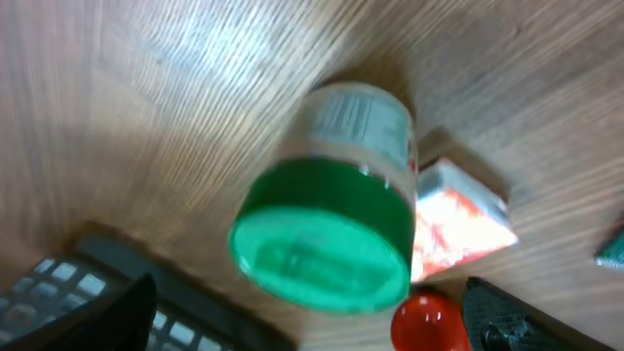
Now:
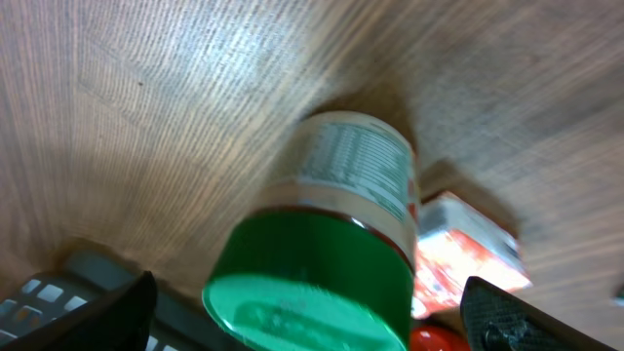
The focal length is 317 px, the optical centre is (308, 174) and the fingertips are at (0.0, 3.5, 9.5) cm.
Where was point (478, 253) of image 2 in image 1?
[470, 210]
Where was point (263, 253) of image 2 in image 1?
[285, 191]
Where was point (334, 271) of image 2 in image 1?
[347, 203]
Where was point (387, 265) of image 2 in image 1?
[392, 205]
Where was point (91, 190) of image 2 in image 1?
[104, 170]
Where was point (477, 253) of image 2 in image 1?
[469, 210]
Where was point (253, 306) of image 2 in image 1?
[274, 245]
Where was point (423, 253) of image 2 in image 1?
[421, 214]
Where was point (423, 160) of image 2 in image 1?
[421, 128]
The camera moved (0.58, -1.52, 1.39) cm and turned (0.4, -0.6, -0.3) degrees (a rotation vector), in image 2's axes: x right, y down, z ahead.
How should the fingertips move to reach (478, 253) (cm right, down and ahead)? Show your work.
Same point in image 1: (470, 210)
Lens distortion: small
With the camera's turn undone = (470, 210) rotated by (-0.4, 0.6, 0.3) degrees = (474, 213)
Disparity in y = 213 - 253 = -40 px
Pixels from centre = 213 - 174 = 39 px
Depth = (focal length × move down - pixels from centre × move ahead) / disparity = (317 × (-1.52) - 39 × 1.39) / (-40) = (-481.84 - 54.21) / (-40) = -536.05 / (-40) = 13.4 cm
Right of the camera = (x - centre x) × depth / focal length = (478 - 308) × 13.4 / 317 = 7.2 cm
Down from the camera = (y - centre y) × depth / focal length = (253 - 174) × 13.4 / 317 = 3.3 cm
Offset = (right, down, depth) - fingertips = (7.2, 3.3, 13.4) - (0.0, 3.5, 9.5) = (7.2, -0.2, 3.9) cm
If I closed now, would that point be between the fingertips? no
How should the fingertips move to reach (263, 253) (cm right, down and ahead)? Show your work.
Same point in image 1: (285, 191)
Lens distortion: small
With the camera's turn undone = (285, 191) rotated by (-0.4, 0.6, 0.3) degrees = (288, 193)
Disparity in y = 193 - 253 = -60 px
Pixels from centre = 193 - 174 = 19 px
Depth = (focal length × move down - pixels from centre × move ahead) / disparity = (317 × (-1.52) - 19 × 1.39) / (-60) = (-481.84 - 26.41) / (-60) = -508.25 / (-60) = 8.5 cm
Right of the camera = (x - centre x) × depth / focal length = (263 - 308) × 8.5 / 317 = -1.2 cm
Down from the camera = (y - centre y) × depth / focal length = (253 - 174) × 8.5 / 317 = 2.1 cm
Offset = (right, down, depth) - fingertips = (-1.2, 2.1, 8.5) - (0.0, 3.5, 9.5) = (-1.2, -1.4, -1.0) cm
If I closed now, would that point be between the fingertips? maybe
